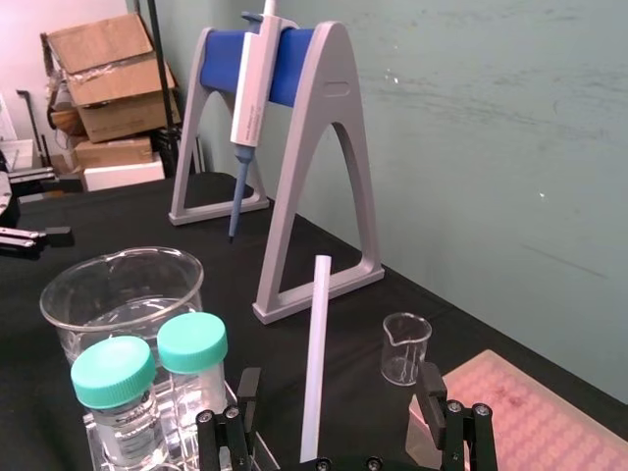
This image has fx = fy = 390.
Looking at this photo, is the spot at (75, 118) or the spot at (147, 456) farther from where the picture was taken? the spot at (75, 118)
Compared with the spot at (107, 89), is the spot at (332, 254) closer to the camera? yep
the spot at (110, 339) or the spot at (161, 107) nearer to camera the spot at (110, 339)
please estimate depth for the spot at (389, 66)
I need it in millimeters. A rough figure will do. around 748 mm
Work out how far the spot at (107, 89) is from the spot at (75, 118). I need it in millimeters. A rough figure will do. around 349 mm
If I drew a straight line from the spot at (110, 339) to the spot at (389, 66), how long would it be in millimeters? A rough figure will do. around 721 mm
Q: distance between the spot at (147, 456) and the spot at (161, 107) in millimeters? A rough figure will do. around 1787 mm
